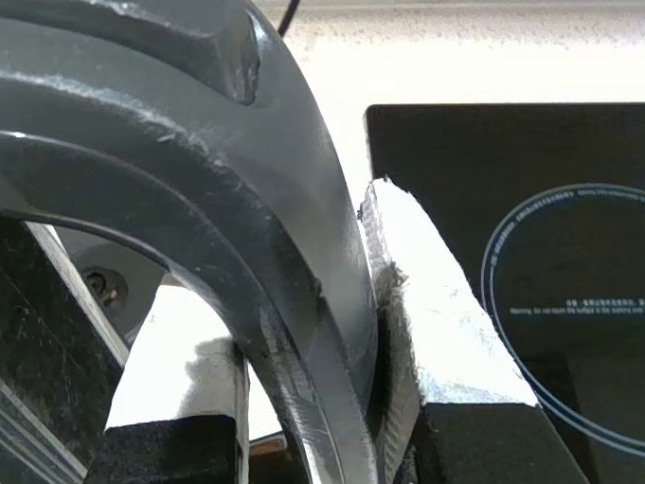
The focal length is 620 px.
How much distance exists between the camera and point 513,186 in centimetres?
45.8

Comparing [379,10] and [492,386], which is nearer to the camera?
[492,386]

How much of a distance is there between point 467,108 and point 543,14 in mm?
102

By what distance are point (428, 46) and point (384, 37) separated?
3.8 centimetres

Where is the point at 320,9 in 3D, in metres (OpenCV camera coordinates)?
(-0.003, -0.184, 0.492)

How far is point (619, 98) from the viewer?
514mm

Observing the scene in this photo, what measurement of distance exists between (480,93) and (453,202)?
114mm

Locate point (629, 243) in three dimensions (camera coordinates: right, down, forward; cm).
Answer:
(20.2, 0.1, 43.8)

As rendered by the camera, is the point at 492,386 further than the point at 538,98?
No

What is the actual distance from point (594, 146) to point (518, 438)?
1.491 feet

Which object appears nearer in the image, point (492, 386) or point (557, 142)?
point (492, 386)

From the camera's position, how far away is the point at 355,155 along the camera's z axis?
466 millimetres

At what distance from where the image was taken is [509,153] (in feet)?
1.554

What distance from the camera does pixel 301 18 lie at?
500 millimetres

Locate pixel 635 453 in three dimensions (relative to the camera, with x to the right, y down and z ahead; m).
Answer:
(0.171, 0.117, 0.362)

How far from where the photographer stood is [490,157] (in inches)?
18.55

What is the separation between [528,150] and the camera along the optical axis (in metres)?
0.477

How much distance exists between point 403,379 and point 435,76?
0.458 metres

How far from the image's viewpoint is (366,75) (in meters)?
0.510

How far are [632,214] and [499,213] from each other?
9.1 centimetres

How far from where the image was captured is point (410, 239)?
0.107m
